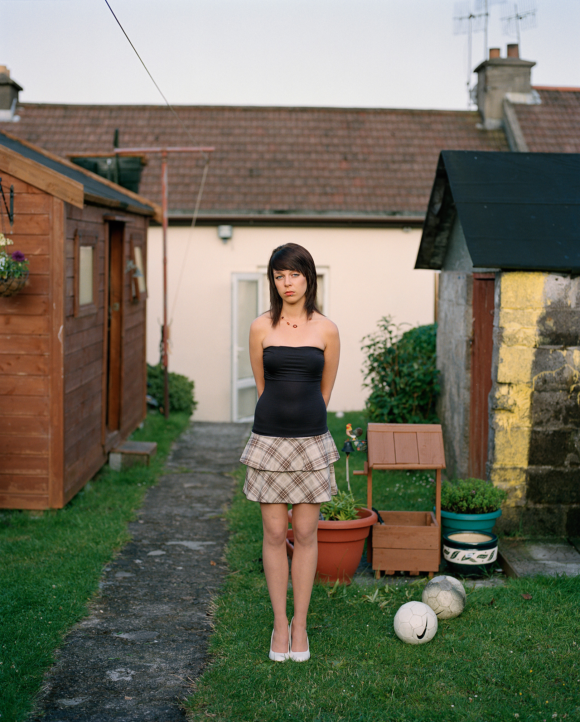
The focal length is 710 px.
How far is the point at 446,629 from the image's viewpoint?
3.77 meters

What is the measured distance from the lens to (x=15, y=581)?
4.42 m

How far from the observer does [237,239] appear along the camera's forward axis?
1175 centimetres

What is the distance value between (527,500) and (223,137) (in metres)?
9.84

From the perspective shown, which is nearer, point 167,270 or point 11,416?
point 11,416

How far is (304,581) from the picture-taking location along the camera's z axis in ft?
11.2

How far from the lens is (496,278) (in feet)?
16.6

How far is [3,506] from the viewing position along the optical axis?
18.9 feet

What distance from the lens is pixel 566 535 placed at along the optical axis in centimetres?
512

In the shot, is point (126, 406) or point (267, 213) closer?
point (126, 406)

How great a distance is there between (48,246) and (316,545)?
3471mm

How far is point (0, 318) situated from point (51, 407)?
0.82 meters

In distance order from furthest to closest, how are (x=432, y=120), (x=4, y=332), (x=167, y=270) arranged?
(x=432, y=120) → (x=167, y=270) → (x=4, y=332)

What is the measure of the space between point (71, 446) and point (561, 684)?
13.8 feet

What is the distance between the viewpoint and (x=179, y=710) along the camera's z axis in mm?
3086

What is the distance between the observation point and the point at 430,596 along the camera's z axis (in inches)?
153

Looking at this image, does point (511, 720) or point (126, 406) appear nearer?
point (511, 720)

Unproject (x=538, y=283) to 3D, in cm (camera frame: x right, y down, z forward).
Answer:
(174, -55, 498)

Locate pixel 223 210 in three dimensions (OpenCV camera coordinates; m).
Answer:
(-1.08, -2.46, 11.56)

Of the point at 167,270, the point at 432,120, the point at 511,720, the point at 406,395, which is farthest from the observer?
the point at 432,120

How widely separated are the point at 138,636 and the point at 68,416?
2493 mm

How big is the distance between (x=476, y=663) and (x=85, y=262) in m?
4.81

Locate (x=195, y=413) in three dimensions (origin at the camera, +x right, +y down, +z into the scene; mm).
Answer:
(-1579, 869, 11844)
